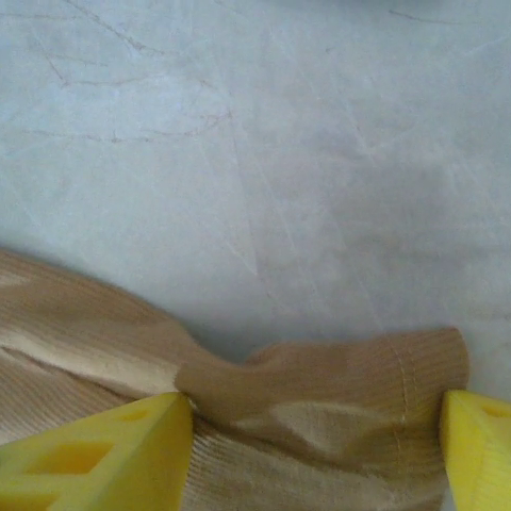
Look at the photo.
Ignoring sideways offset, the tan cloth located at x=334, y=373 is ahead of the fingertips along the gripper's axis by 0.007m.
